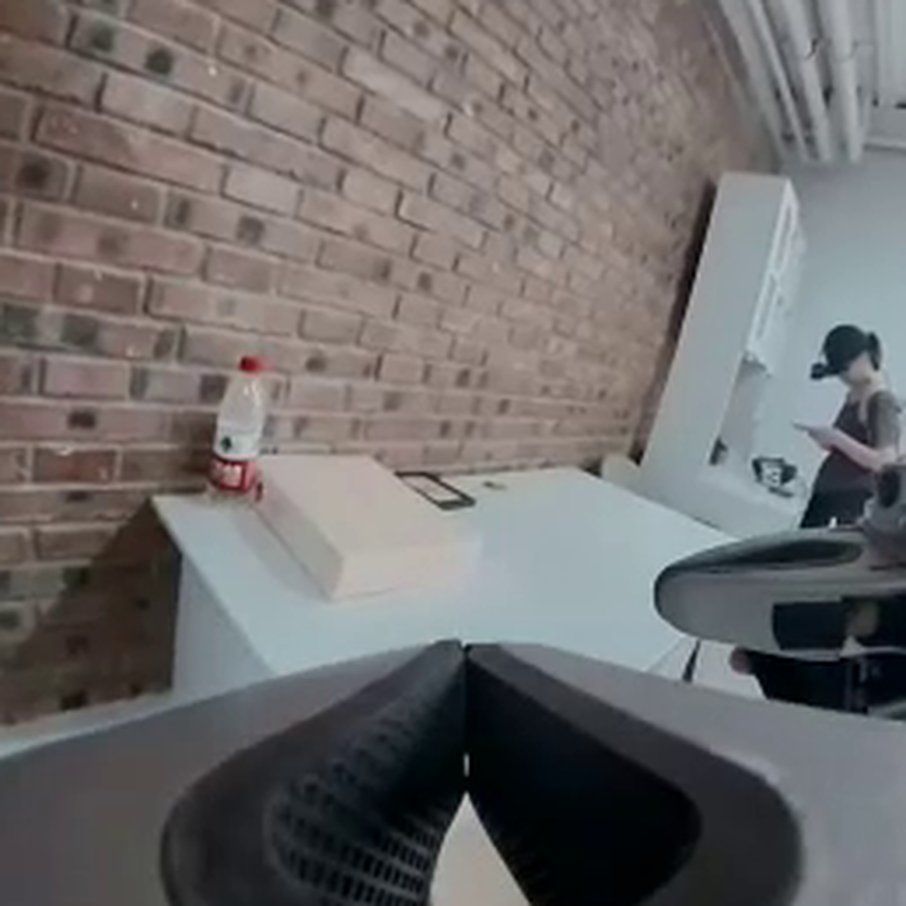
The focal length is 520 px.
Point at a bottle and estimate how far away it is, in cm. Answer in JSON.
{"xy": [239, 439], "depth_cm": 72.8}
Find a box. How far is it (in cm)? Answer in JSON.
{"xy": [341, 512], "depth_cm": 72.2}
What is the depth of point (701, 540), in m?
1.235
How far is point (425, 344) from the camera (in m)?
1.059
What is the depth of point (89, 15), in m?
0.472
